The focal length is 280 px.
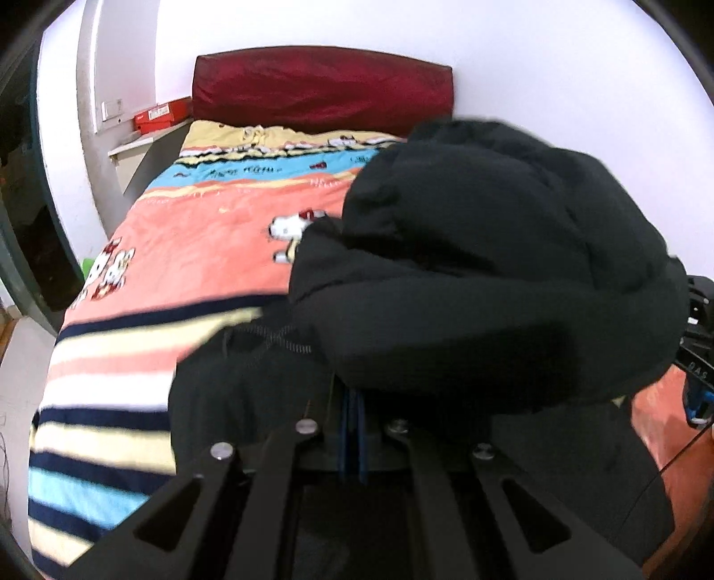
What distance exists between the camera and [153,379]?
26.6 cm

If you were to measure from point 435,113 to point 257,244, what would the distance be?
1456 mm

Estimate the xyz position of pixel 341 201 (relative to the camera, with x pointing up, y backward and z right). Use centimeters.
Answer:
(25.5, -67.4, -2.9)

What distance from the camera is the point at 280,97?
1.06 meters

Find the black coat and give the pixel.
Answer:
(491, 267)

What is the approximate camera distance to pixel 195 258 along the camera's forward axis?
0.43 meters

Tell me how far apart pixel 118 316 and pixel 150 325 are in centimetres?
8.9

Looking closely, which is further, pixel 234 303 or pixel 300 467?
pixel 234 303

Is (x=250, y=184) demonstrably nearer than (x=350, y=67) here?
Yes

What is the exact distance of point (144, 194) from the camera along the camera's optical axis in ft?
2.25

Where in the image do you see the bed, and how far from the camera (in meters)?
(201, 250), 0.454 meters

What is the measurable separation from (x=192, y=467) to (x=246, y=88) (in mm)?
1512

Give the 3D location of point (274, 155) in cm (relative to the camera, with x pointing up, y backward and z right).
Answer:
(58.0, -95.4, -31.2)

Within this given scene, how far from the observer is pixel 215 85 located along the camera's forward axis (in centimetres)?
91.7

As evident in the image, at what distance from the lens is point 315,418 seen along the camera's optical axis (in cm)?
8.2

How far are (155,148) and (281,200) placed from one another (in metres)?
0.82

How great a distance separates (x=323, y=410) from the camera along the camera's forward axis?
0.285 ft

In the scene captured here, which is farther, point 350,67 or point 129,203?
point 350,67

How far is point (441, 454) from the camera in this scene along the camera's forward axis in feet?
0.21
